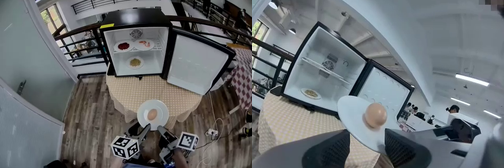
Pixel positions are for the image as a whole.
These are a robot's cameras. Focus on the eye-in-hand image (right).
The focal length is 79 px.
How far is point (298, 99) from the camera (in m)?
0.377
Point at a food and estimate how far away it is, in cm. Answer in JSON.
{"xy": [374, 114], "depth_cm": 11.9}
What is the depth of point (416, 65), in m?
2.341
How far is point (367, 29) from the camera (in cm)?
139.4
